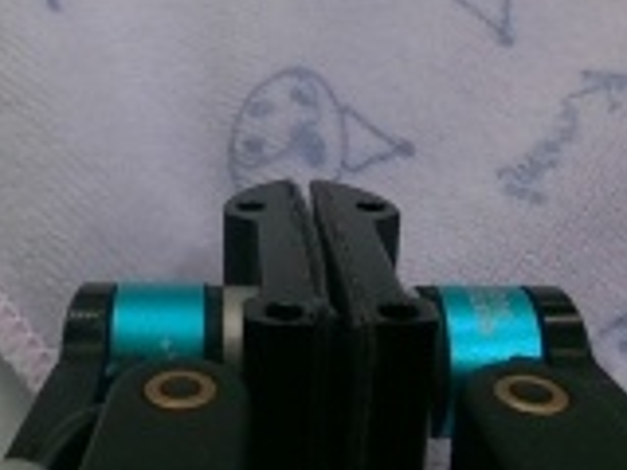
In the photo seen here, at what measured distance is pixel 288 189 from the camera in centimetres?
10.0

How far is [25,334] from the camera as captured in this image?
0.316 ft

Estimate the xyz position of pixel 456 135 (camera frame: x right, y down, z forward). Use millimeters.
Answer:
(19, -13, 117)

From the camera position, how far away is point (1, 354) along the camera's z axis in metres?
0.101

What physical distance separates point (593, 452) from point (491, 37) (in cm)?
7.7

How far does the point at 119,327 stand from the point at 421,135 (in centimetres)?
5.3

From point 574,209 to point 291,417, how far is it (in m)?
0.051

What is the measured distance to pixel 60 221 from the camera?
98 millimetres

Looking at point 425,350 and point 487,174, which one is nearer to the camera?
point 425,350

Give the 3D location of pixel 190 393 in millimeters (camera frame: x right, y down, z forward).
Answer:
(-11, 14, 72)

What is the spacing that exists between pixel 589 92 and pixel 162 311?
72mm

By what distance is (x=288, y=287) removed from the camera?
0.267 ft

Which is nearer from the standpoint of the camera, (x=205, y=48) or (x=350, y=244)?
(x=350, y=244)

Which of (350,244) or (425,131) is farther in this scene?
(425,131)

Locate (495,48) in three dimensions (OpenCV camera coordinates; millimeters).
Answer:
(26, -27, 128)

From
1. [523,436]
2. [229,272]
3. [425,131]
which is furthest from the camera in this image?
[425,131]

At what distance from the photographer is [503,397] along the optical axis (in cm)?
7.3

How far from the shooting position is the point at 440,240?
0.106 m

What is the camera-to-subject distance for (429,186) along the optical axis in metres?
0.111

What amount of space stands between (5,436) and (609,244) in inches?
3.05

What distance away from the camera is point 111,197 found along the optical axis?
101mm

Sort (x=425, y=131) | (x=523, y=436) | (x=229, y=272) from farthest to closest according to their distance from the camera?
(x=425, y=131) > (x=229, y=272) > (x=523, y=436)
